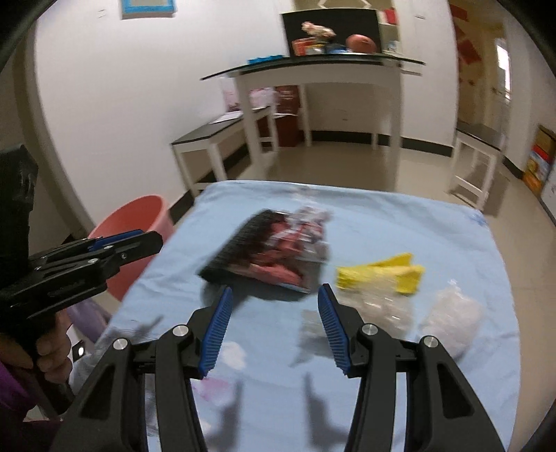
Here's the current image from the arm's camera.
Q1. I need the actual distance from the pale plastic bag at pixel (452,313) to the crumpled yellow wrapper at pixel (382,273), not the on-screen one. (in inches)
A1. 3.1 inches

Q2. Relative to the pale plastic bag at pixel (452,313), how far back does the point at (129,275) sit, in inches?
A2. 6.2 inches

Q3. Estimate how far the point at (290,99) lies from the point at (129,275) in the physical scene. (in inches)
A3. 71.4 inches

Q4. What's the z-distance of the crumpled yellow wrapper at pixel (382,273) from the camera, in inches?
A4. 7.2 inches

